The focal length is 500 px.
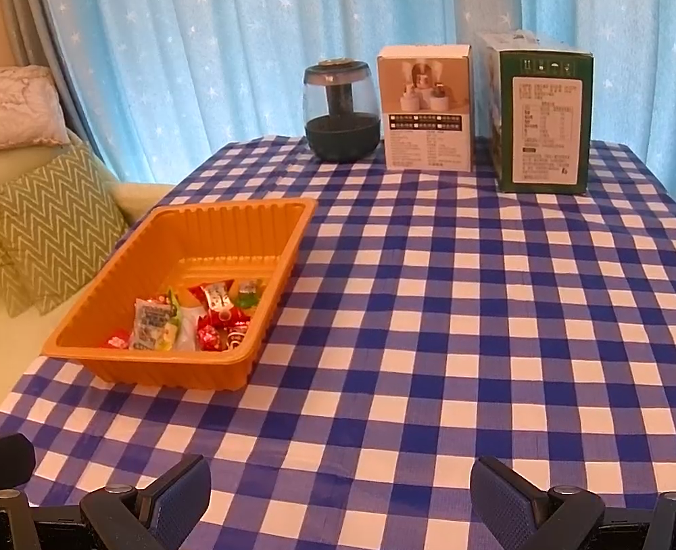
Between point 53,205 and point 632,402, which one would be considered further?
point 53,205

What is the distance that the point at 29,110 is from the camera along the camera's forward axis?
49.85 inches

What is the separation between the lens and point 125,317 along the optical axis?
0.52 m

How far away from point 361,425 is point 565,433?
6.32 inches

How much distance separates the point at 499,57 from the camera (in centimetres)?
57.8

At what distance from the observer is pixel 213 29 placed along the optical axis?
1123 mm

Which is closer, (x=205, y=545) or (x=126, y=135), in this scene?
(x=205, y=545)

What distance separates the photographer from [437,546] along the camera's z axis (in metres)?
0.29

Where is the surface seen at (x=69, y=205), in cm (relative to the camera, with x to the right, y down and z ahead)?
(-74.9, -21.6, 127.3)

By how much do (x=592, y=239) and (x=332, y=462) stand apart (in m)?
0.42

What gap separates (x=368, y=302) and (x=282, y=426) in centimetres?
17.0

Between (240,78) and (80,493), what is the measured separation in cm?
109.3

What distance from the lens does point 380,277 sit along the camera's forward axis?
0.55 m

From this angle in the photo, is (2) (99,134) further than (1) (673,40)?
Yes

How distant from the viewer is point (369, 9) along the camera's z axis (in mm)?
950

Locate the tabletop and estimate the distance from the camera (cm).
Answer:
(478, 314), 47.6 cm

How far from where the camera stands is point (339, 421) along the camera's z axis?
15.28 inches

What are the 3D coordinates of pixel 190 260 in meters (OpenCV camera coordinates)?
(-0.187, -0.022, 0.626)
